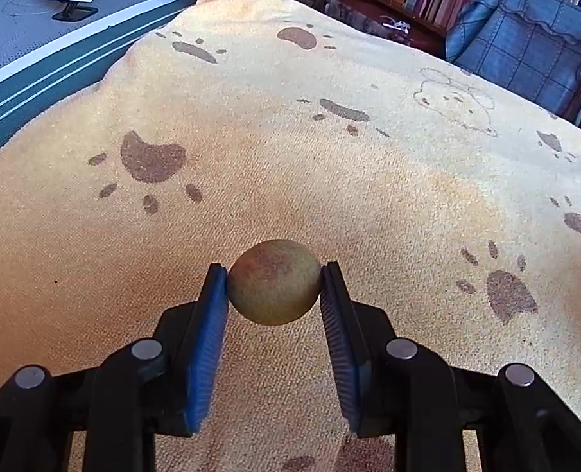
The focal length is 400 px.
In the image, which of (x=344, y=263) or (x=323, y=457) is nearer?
(x=323, y=457)

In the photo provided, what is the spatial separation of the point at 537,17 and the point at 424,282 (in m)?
1.317

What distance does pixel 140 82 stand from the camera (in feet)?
0.824

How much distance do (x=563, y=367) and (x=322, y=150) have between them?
21.5 cm

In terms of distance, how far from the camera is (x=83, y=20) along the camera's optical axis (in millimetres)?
1087

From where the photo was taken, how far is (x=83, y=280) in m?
0.159

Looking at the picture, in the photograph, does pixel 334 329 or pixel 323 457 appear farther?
pixel 323 457

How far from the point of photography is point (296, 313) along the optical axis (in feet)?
0.388

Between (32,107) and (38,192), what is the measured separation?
105 millimetres

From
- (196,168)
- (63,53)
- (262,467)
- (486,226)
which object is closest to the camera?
(262,467)

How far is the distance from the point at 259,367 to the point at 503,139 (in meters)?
0.347

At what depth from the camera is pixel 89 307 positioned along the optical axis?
15.2 cm

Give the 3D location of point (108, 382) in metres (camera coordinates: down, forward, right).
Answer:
(0.030, 0.069, -0.035)

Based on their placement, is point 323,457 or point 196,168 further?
point 196,168

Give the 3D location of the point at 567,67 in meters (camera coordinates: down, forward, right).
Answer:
(-0.503, 0.975, 0.921)

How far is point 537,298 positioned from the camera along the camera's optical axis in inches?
8.95

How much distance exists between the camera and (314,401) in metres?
0.155

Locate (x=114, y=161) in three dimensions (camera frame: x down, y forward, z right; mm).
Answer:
(-40, 208, -101)

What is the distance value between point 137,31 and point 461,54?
4.280 feet

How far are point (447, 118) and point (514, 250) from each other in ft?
0.536

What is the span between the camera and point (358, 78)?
358 mm

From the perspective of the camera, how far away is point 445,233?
24.4 cm

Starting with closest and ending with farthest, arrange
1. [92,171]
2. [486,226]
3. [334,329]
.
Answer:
[334,329]
[92,171]
[486,226]
